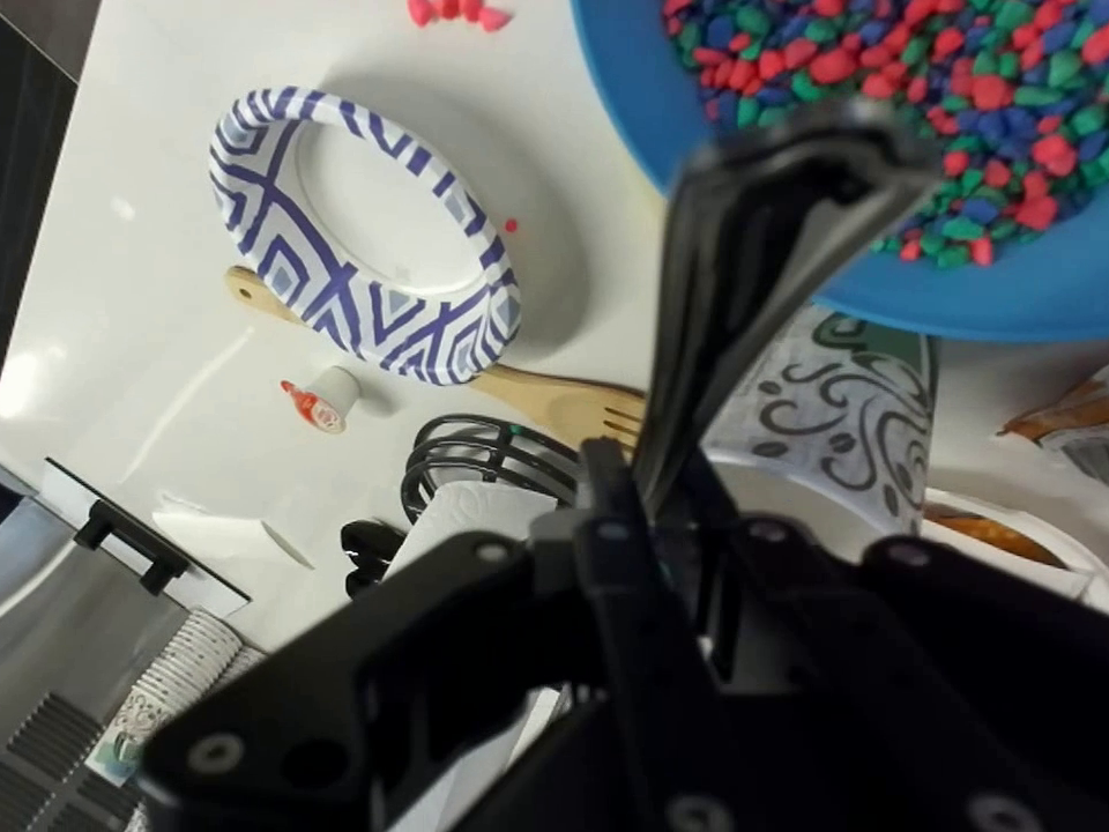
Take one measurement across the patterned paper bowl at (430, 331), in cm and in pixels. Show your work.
True span: about 14.6 cm
Opposite edges: (235, 102), (493, 361)
Apparent span = sqrt((493 - 235)^2 + (361 - 102)^2) = 366 px
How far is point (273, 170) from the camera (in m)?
0.380
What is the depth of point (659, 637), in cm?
9.5
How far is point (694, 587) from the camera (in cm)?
14.2
